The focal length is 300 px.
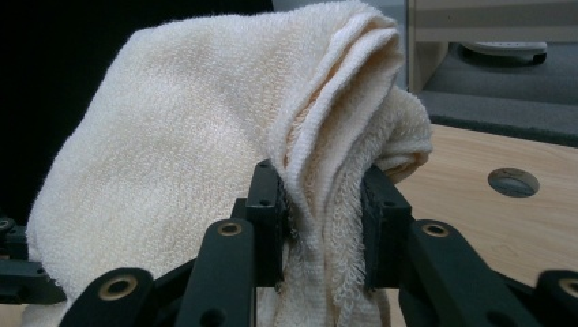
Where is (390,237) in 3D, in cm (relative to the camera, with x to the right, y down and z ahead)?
(2.7, 1.9, 7.6)

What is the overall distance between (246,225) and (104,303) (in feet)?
0.105

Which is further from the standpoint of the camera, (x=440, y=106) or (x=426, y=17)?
(x=440, y=106)

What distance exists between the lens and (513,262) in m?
0.281

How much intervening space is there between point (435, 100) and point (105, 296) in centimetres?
161.7

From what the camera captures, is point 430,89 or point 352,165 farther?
point 430,89

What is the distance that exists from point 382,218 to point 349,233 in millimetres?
15

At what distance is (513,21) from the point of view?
1.046 meters

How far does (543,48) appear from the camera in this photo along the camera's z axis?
1390 mm

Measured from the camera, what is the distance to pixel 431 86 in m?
1.535

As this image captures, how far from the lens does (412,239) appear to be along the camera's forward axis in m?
0.070

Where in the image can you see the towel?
[169,151]

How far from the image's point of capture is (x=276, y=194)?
8.0 cm

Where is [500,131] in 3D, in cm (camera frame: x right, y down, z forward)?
(88.4, -13.6, 121.7)

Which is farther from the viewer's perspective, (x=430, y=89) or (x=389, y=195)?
(x=430, y=89)

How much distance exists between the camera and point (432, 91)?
4.889 ft

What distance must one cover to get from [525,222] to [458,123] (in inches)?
45.18

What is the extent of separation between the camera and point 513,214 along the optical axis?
31.7 cm
